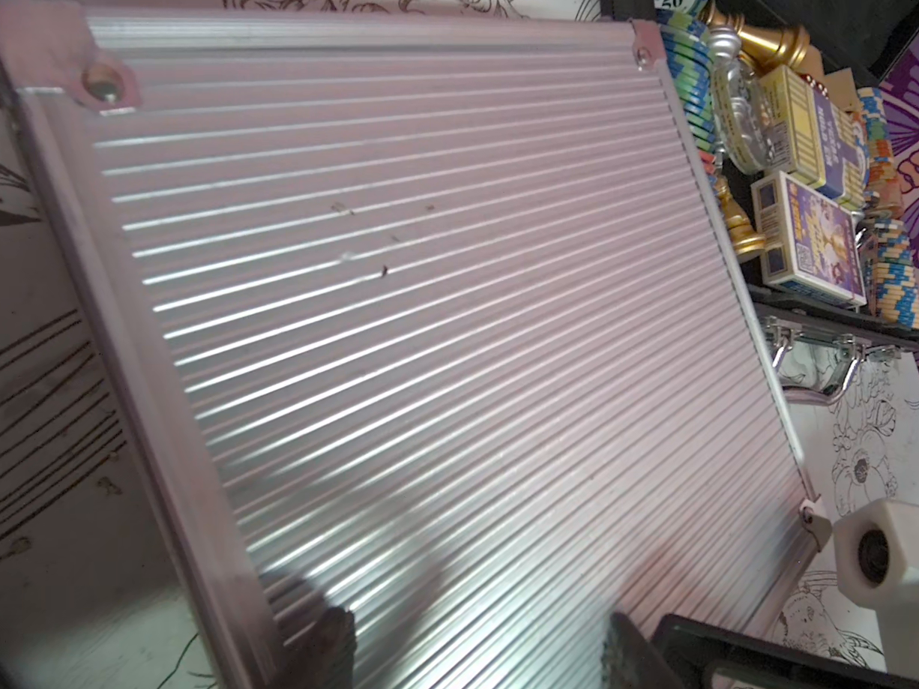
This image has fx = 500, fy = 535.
The gap between the jaw tips and the small silver ribbed aluminium case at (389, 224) is about 3 in.
